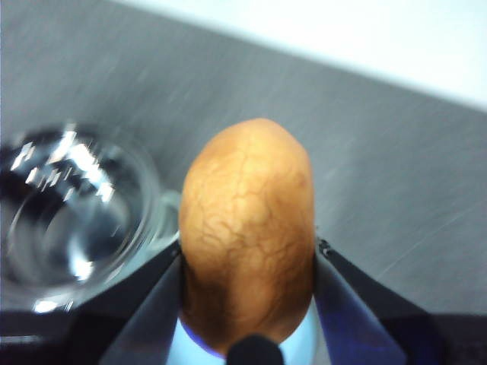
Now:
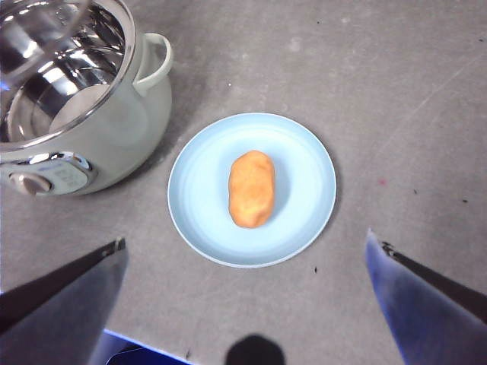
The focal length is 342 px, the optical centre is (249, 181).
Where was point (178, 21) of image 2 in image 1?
[183, 143]
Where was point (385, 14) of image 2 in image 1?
[362, 176]
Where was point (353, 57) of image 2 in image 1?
[332, 212]
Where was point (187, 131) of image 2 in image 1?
hidden
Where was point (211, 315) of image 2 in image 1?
out of view
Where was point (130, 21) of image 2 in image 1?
[153, 186]
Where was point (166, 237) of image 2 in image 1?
out of view
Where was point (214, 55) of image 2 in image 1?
hidden
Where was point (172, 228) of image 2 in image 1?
out of view
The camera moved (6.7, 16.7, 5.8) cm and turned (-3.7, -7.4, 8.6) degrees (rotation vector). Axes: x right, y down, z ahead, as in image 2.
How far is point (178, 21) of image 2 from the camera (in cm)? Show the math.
In image 1: (183, 143)
Lens distortion: small
Corrected for the turn = (183, 143) rotated by (3.7, 7.4, -8.6) degrees = (221, 128)
Parallax in y = 128 - 21 = 107 px
Pixels from centre = 128 - 181 = -53 px
Depth = (focal length * move down - pixels from centre * move ahead) / parallax = (342 * 16.7 - (-53) * 5.8) / 107 = (5711.4 - (-307.4)) / 107 = 6018.8 / 107 = 56.3 cm
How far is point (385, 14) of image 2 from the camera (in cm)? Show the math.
In image 1: (362, 176)
Lens distortion: small
Corrected for the turn = (362, 176) rotated by (3.7, 7.4, -8.6) degrees = (410, 132)
Parallax in y = 132 - 14 = 118 px
Pixels from centre = 132 - 181 = -49 px
Depth = (focal length * move down - pixels from centre * move ahead) / parallax = (342 * 16.7 - (-49) * 5.8) / 118 = (5711.4 - (-284.2)) / 118 = 5995.6 / 118 = 50.8 cm
